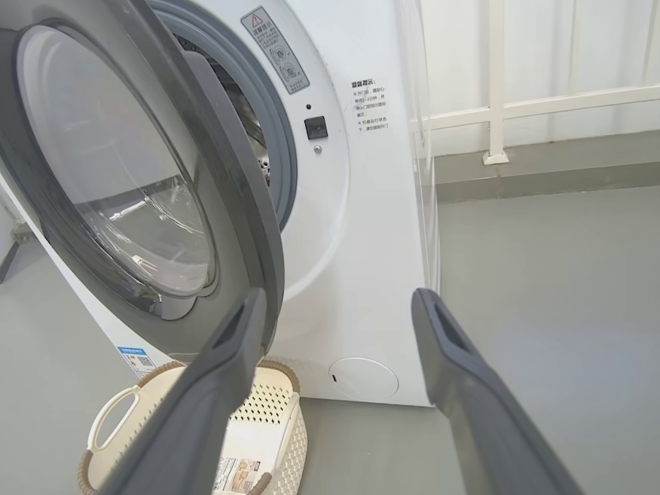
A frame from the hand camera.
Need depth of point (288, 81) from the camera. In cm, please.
about 35.2cm
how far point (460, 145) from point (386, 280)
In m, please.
about 0.832m
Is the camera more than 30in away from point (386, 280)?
no
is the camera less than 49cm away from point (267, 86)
yes
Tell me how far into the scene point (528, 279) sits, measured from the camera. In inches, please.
about 30.4in
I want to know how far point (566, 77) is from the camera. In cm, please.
about 94.3cm
